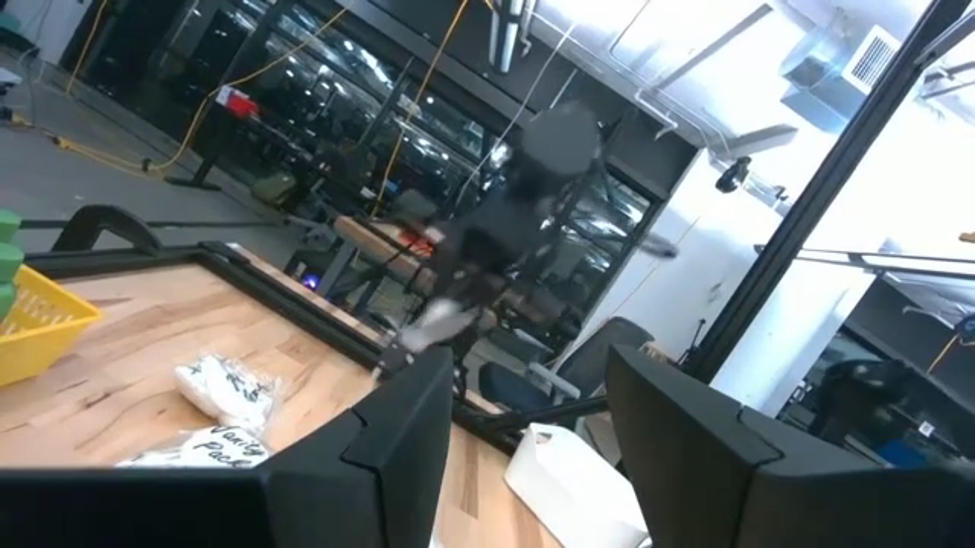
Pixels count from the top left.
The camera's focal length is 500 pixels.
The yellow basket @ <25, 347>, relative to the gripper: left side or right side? left
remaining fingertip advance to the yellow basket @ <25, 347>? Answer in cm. 19
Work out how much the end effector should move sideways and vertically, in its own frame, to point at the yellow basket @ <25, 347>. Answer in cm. left: 32, down: 10
